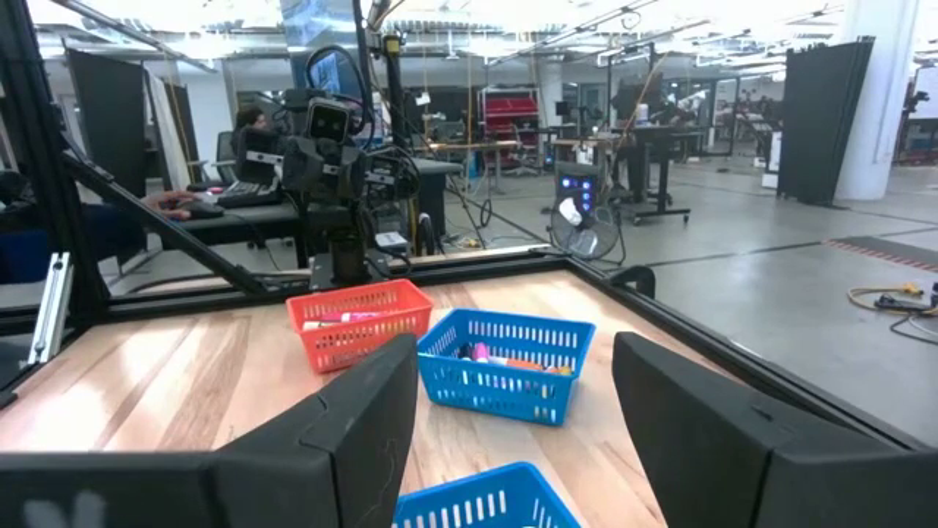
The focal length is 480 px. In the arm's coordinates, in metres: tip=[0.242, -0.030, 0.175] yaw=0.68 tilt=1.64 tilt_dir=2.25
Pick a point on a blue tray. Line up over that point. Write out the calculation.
Blue tray: at (506, 390)
Going straight down, the gripper lands: below the picture
Error right in the picture ≈ 0.023 m
Error up in the picture ≈ 0.256 m
Picture right, in the arm's axes = (cos(yaw), sin(yaw)) = (cos(0.68), sin(0.68)) = (0.778, 0.629)
Picture up, in the arm's axes = (-sin(yaw), cos(yaw)) = (-0.629, 0.778)
Move = error right × picture right + error up × picture up = 0.023 × (0.778, 0.629) + 0.256 × (-0.629, 0.778) = (-0.143, 0.214) m
New position = tip + move = (0.242, -0.030) + (-0.143, 0.214) = (0.099, 0.184) m
Length of the move = √((-0.143)² + 0.214²) = 0.257 m
Lined up before the move (within 0.02 m)? 0.257 ≥ 0.02, so no
